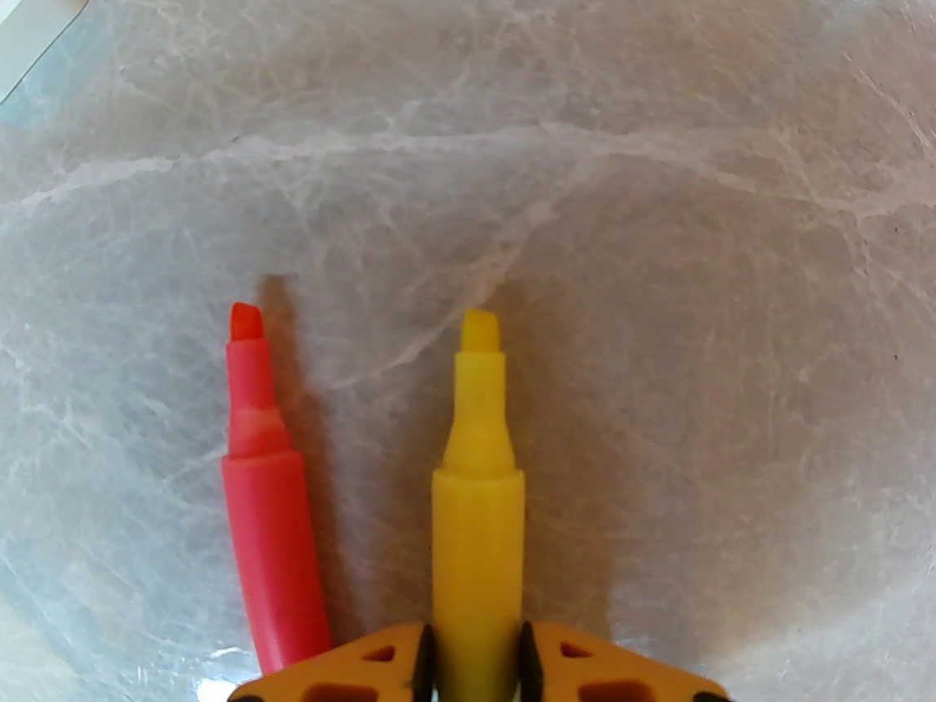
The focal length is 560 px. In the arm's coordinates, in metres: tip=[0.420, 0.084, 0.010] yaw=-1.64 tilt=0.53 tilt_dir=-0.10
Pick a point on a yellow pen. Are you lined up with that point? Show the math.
Yellow pen: at (479, 509)
Going straight down, the gripper lands at: (474, 627)
Offset right in the picture ≈ 0.000 m
Offset up in the picture ≈ 0.025 m
Picture right, in the arm's axes = (cos(yaw), sin(yaw)) = (cos(-1.64), sin(-1.64)) = (-0.069, -0.998)
Picture up, in the arm's axes = (-sin(yaw), cos(yaw)) = (0.998, -0.069)
Move = offset right · picture right + offset up · picture up = 0.000 · (-0.069, -0.998) + 0.025 · (0.998, -0.069) = (0.025, -0.002) m
New position = tip + move = (0.420, 0.084) + (0.025, -0.002) = (0.445, 0.082) m
Distance to move = √(0.025² + (-0.002)²) = 0.025 m
Lined up (within 0.02 m)? 0.025 ≥ 0.02, so no
